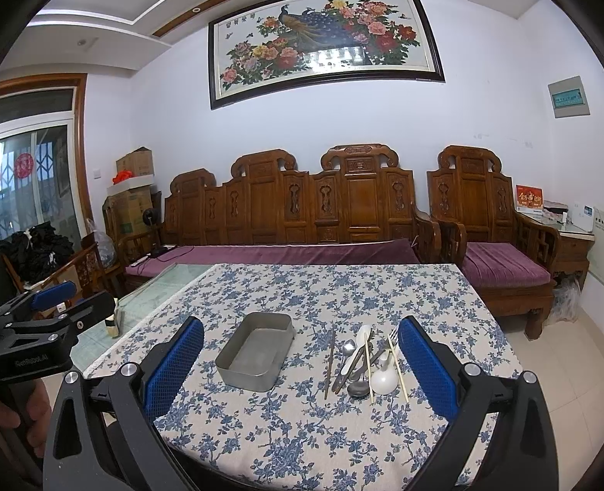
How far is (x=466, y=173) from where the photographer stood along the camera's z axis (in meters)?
1.270

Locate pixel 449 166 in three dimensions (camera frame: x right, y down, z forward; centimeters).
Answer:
(99.1, -53.8, 132.0)

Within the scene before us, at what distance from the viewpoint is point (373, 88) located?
4.329ft

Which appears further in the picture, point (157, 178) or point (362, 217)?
point (157, 178)

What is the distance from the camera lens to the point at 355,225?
1532mm

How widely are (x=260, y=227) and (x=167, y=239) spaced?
3.374 ft

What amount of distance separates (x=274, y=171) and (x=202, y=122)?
837 millimetres

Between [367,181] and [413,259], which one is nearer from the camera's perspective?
[413,259]

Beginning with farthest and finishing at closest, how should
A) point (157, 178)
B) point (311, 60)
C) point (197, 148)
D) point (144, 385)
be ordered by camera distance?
point (157, 178), point (197, 148), point (311, 60), point (144, 385)

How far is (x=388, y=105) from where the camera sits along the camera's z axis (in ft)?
4.373

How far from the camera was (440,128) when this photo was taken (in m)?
1.274

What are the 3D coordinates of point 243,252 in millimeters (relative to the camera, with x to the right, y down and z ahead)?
(-392, 44, 1563)

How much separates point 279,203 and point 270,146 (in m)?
0.437

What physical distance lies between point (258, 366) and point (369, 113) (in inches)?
62.31

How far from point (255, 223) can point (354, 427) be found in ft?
5.112

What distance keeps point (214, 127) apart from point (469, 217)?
6.741ft

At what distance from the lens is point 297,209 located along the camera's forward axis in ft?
5.370

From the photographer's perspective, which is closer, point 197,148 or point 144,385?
point 144,385

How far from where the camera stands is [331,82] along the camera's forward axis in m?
1.380

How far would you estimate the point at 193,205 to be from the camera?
1885 millimetres

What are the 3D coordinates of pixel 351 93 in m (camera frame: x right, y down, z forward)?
(0.338, -1.050, 1.374)

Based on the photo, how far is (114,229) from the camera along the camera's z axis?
1626 millimetres

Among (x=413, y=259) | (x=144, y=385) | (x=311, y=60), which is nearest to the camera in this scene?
(x=144, y=385)
